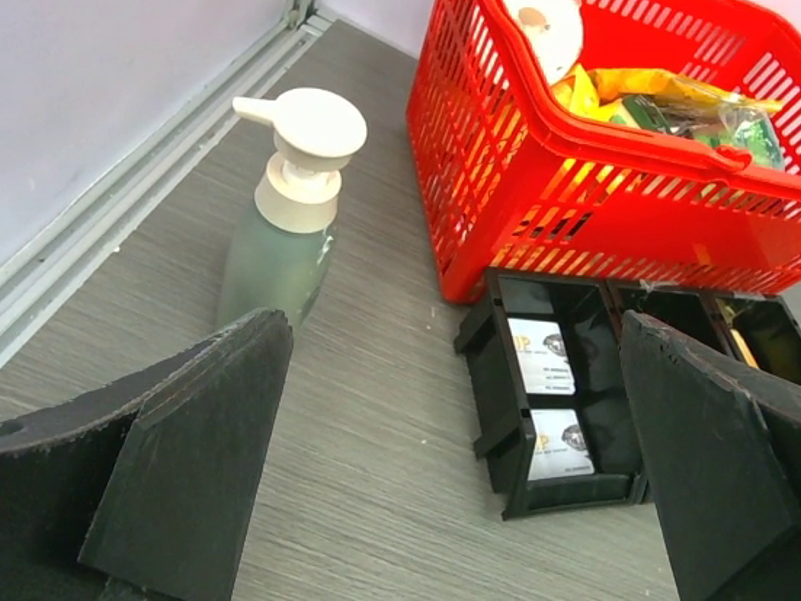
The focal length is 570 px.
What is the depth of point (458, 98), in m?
0.478
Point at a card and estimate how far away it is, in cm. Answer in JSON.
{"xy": [538, 339], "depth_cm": 50.5}
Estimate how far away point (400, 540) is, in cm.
37.8
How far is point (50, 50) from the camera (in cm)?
35.8
